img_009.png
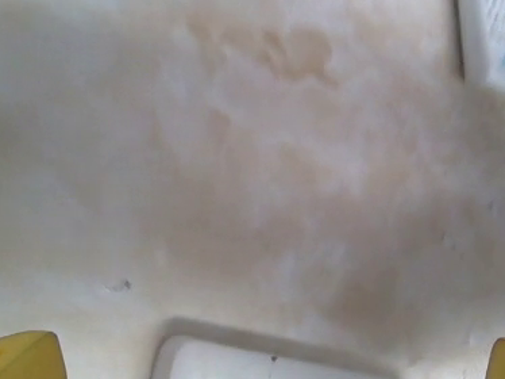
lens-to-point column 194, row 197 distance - 20.1 centimeters
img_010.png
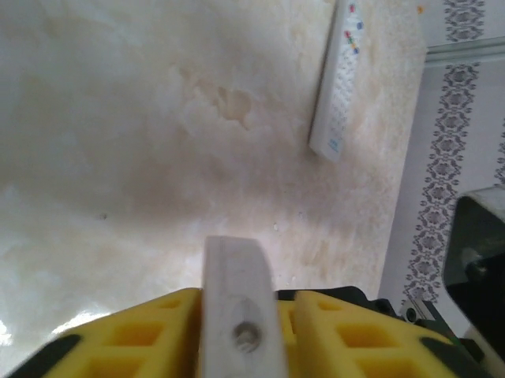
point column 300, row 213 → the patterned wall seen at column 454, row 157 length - 57.9 centimeters
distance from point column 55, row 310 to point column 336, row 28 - 35.8 centimeters
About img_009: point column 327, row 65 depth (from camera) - 24.7 centimeters
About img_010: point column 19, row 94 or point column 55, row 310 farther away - Point column 55, row 310
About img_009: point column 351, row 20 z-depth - 26.0 centimeters
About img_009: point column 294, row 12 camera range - 23.9 centimeters
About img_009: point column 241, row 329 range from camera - 20.6 centimeters
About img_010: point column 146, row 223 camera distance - 19.1 centimeters
